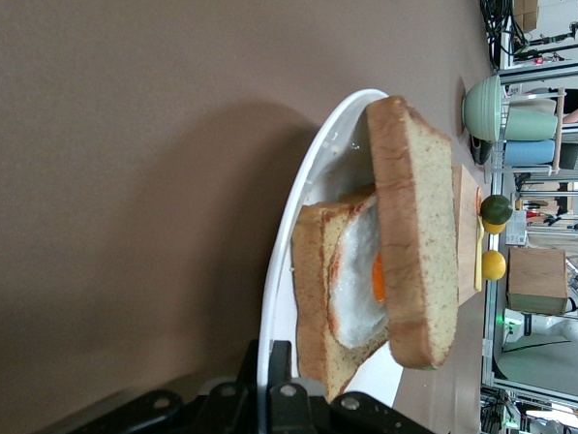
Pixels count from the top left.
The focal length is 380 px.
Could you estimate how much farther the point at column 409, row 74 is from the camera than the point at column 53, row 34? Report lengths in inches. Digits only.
11

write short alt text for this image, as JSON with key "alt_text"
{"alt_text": "Sideways view of a fried egg between two slices of bread on a white plate, with a black gripper at the edge and fruit and dishes in the background"}

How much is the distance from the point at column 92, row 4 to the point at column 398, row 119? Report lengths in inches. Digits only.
5

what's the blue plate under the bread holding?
The plate is white; it holds an egg sandwich.

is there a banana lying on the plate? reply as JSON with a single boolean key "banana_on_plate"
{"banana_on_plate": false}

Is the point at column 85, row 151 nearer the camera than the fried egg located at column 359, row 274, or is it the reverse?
point at column 85, row 151

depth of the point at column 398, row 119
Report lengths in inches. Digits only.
7

